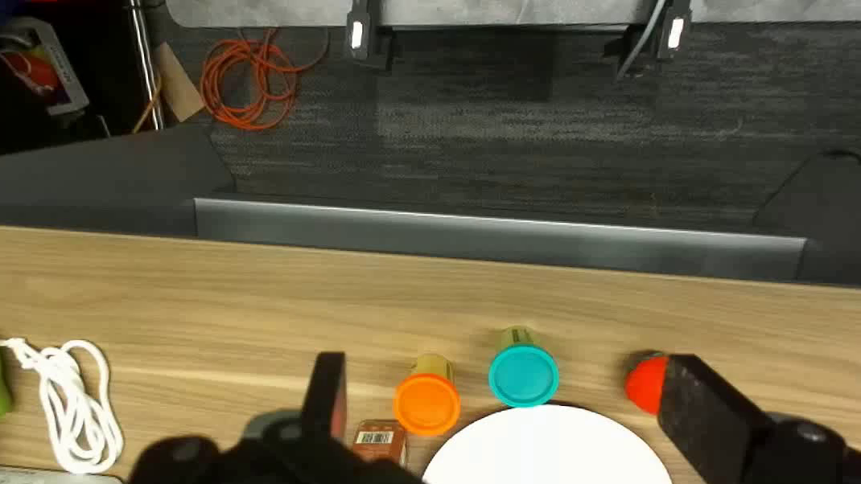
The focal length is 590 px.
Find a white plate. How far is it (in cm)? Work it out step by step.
Location: (543, 455)
Endpoints: (433, 458), (657, 458)
Span in pixels = 657 - 433 = 224 px
Actual span ≈ 18.4 cm
Distance = focal length × actual span / span in pixels = 590 × 18.4 / 224 = 48.5 cm
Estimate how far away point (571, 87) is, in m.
1.42
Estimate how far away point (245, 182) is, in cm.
164.3
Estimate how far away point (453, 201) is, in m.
1.57
